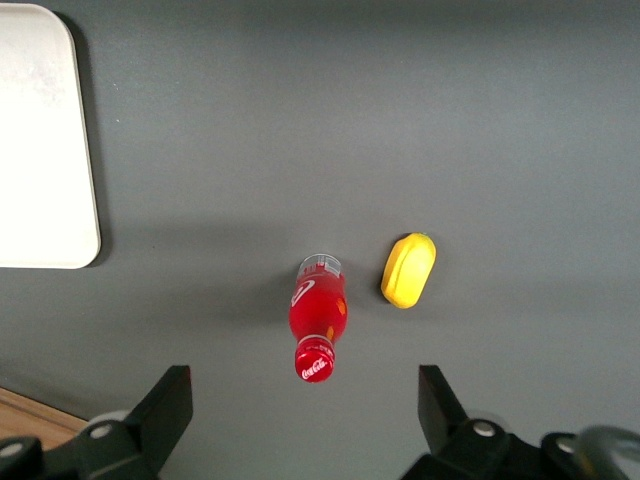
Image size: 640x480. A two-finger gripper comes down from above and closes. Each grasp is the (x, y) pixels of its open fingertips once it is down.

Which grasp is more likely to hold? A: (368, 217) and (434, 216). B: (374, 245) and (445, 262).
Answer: B

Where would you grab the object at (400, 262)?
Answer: [[378, 295], [427, 229]]

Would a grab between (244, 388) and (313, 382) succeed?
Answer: No

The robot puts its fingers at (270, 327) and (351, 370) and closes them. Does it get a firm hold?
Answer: Yes

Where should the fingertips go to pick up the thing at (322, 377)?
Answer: [[283, 320], [353, 350]]

